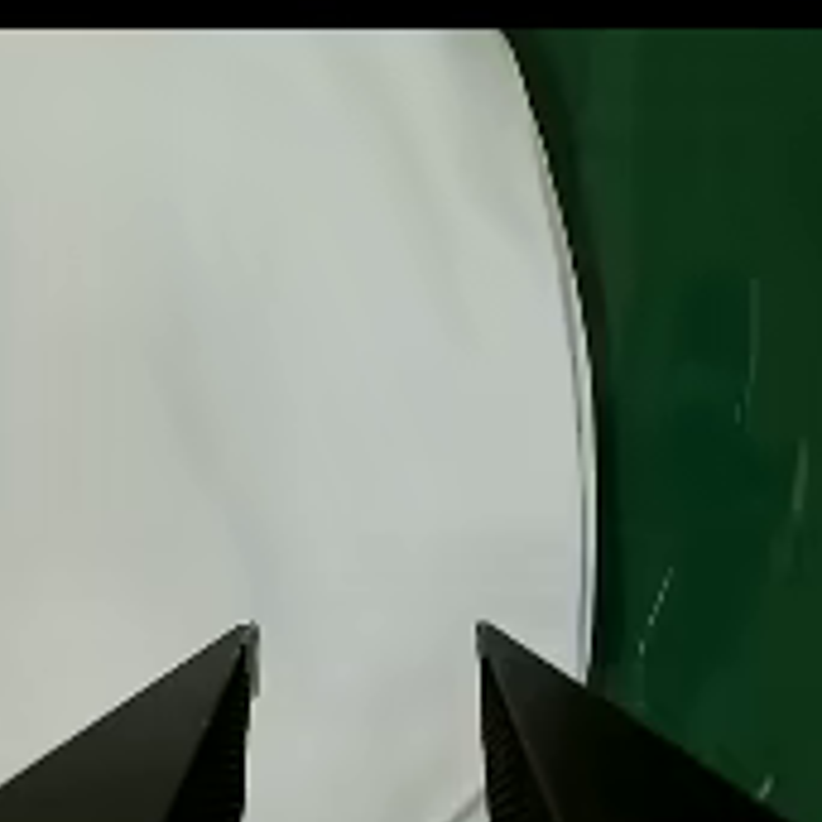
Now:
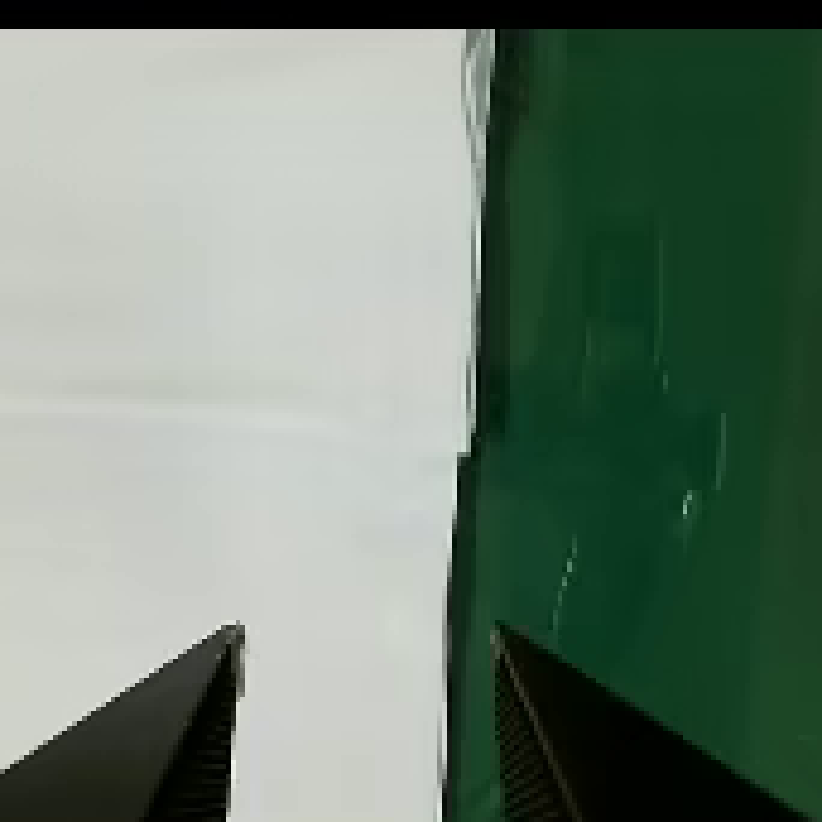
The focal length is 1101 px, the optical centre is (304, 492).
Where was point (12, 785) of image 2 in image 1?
on the gripper
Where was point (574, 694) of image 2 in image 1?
on the gripper
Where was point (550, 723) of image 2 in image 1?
on the gripper
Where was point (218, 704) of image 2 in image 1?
on the gripper
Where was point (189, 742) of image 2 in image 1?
on the gripper
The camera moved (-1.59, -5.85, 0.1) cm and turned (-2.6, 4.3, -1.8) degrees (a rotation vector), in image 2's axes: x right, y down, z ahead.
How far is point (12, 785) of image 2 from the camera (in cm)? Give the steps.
Match in image 1: it moves with the camera, so can't triangulate
Estimated depth ≈ 11.2 cm
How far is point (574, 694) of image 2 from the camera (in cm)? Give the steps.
Match in image 1: it moves with the camera, so can't triangulate
Estimated depth ≈ 14.2 cm
